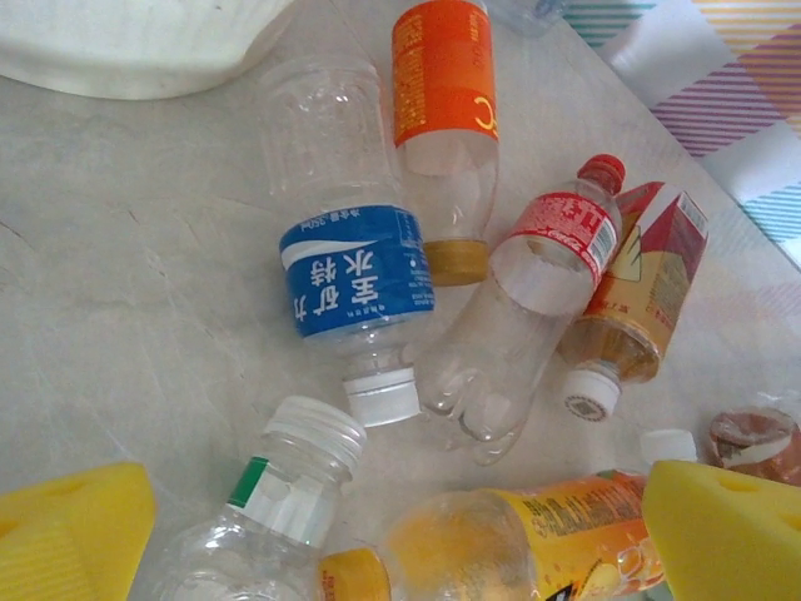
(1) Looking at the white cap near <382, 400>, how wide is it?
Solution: 2.8 cm
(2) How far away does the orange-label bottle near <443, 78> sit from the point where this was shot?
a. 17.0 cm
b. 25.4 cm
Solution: b
